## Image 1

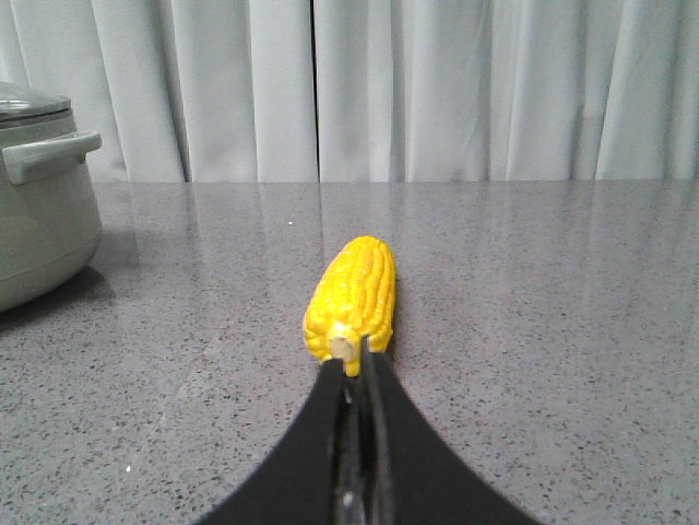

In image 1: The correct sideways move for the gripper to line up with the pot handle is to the left.
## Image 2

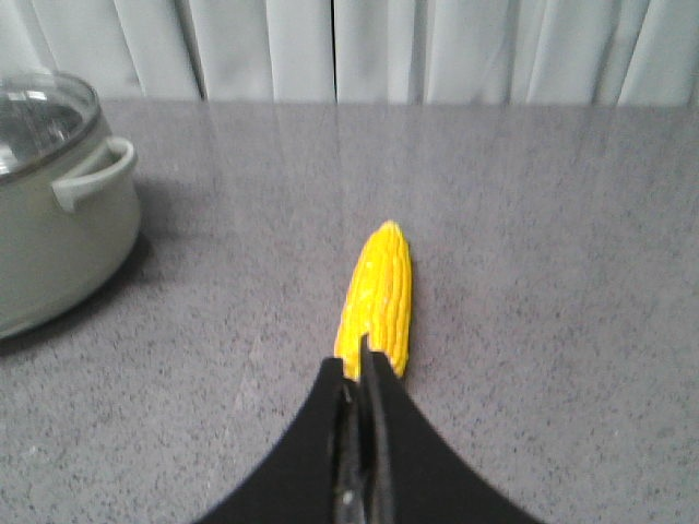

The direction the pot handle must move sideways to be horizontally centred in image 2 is right.
